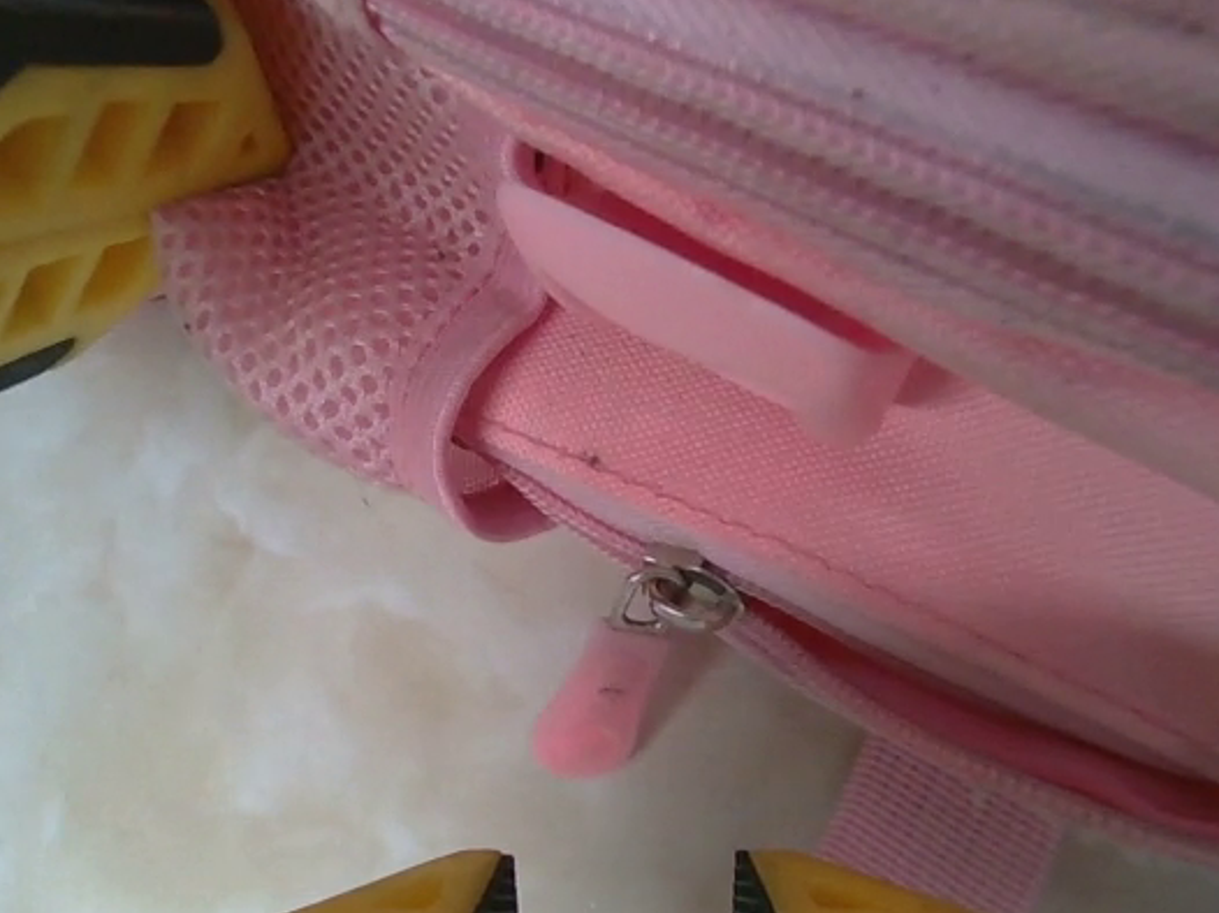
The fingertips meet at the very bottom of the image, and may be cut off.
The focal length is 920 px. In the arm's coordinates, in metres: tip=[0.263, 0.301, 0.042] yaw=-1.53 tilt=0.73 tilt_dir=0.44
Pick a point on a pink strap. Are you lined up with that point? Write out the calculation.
Pink strap: pixel (911, 826)
Going straight down, the gripper lands at: (705, 859)
Error right in the picture ≈ 0.027 m
Error up in the picture ≈ 0.005 m
Picture right, in the arm's axes = (cos(yaw), sin(yaw)) = (cos(-1.53), sin(-1.53)) = (0.041, -0.999)
Picture up, in the arm's axes = (-sin(yaw), cos(yaw)) = (0.999, 0.041)
Move = error right × picture right + error up × picture up = 0.027 × (0.041, -0.999) + 0.005 × (0.999, 0.041) = (0.006, -0.027) m
Goal = tip + move = (0.263, 0.301) + (0.006, -0.027) = (0.269, 0.274) m
Length of the move = √(0.006² + (-0.027)²) = 0.028 m
Lined up (within 0.02 m)? 0.028 ≥ 0.02, so no
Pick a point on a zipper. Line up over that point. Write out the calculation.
Zipper: pixel (675, 599)
Going straight down, the gripper lands at: (705, 859)
Error right in the picture ≈ 0.002 m
Error up in the picture ≈ 0.033 m
Picture right, in the arm's axes = (cos(yaw), sin(yaw)) = (cos(-1.53), sin(-1.53)) = (0.041, -0.999)
Picture up, in the arm's axes = (-sin(yaw), cos(yaw)) = (0.999, 0.041)
Move = error right × picture right + error up × picture up = 0.002 × (0.041, -0.999) + 0.033 × (0.999, 0.041) = (0.033, -0.001) m
Goal = tip + move = (0.263, 0.301) + (0.033, -0.001) = (0.296, 0.300) m
Length of the move = √(0.033² + (-0.001)²) = 0.033 m
Lined up already (within 0.02 m)? 0.033 ≥ 0.02, so no
